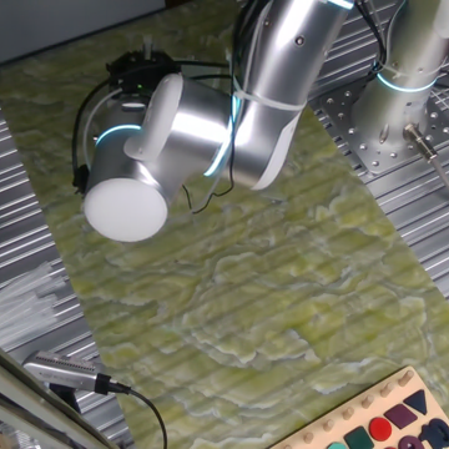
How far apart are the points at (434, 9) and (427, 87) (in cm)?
20.5
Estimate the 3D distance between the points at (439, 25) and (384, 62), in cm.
14.2
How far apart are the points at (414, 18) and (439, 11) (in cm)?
5.5
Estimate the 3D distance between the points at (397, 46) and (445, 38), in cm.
8.2
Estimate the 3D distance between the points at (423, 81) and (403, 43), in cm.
9.9
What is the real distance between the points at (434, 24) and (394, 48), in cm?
9.5
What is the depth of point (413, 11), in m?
0.939
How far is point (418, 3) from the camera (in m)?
0.914
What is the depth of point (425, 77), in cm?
105.2
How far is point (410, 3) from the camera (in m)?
0.928
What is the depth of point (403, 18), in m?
0.970
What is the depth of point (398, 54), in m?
1.015
